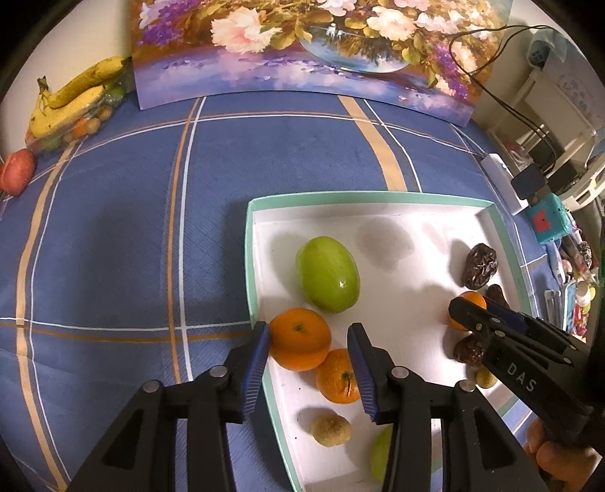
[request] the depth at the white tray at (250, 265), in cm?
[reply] approx. 13.9 cm
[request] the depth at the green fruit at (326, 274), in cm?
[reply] approx. 13.6 cm
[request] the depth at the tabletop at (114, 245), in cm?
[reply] approx. 14.8 cm
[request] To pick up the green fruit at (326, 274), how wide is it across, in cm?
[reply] approx. 3.8 cm
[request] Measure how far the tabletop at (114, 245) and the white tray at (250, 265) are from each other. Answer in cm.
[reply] approx. 13.2 cm
